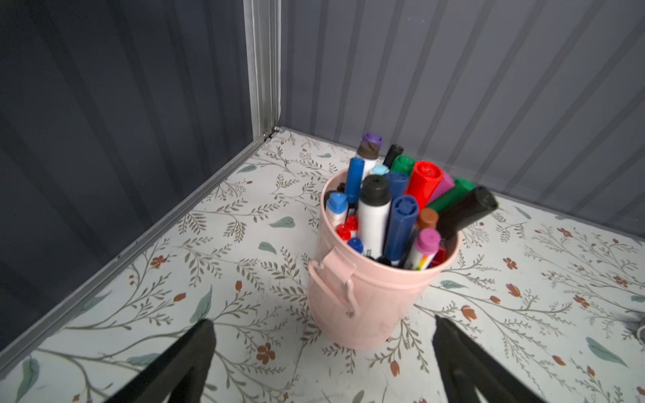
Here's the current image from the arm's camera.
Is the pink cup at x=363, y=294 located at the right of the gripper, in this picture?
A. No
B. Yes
B
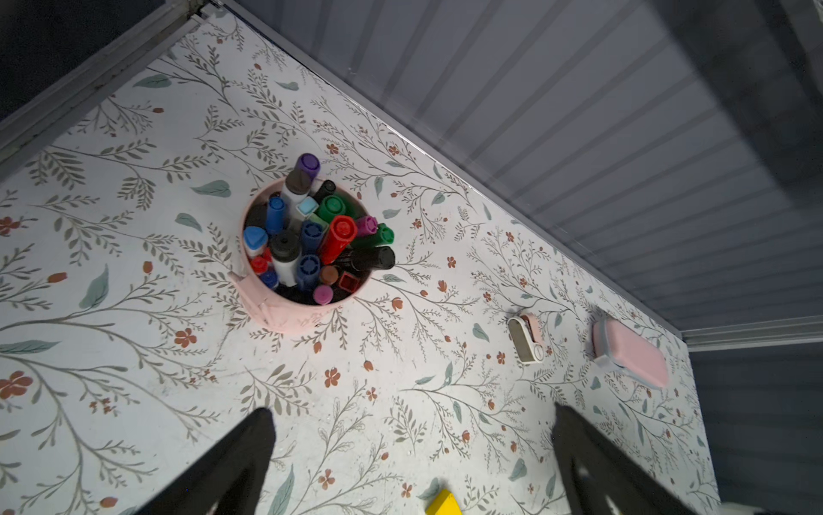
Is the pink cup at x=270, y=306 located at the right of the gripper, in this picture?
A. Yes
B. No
B
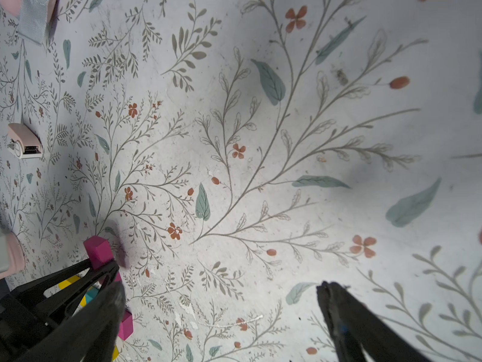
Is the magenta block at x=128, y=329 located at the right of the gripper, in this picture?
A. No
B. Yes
A
